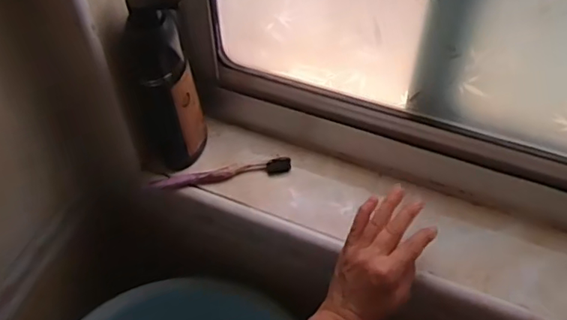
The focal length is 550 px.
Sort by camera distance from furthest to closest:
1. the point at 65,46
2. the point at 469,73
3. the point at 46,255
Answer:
the point at 46,255
the point at 65,46
the point at 469,73

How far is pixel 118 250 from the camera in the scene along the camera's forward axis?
0.792 m

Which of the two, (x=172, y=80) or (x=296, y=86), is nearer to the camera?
(x=172, y=80)

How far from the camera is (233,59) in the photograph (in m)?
0.648

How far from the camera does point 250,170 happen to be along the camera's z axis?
0.678 meters

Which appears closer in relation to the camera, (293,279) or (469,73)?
(469,73)

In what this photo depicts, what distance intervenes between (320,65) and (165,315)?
0.436 meters

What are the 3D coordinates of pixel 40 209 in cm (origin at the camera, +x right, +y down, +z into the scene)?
(-29.1, 5.9, 66.2)

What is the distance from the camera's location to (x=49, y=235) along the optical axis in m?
0.686

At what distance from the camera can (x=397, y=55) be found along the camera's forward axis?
22.83 inches

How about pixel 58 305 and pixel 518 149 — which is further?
pixel 58 305

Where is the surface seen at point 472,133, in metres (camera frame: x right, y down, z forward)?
(0.207, -0.029, 0.605)

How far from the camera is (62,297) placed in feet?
2.376

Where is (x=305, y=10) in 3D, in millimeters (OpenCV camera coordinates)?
(23, -158, 584)

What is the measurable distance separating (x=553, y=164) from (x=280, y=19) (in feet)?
1.081

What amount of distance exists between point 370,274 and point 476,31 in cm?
25.2

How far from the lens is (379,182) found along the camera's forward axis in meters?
0.688

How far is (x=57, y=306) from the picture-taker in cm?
71.9

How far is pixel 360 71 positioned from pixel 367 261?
207 mm

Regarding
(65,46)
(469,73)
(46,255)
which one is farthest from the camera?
(46,255)

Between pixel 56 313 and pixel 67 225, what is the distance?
117 mm

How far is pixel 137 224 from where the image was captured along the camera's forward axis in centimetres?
81.0

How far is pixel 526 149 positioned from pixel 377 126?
16.2 centimetres
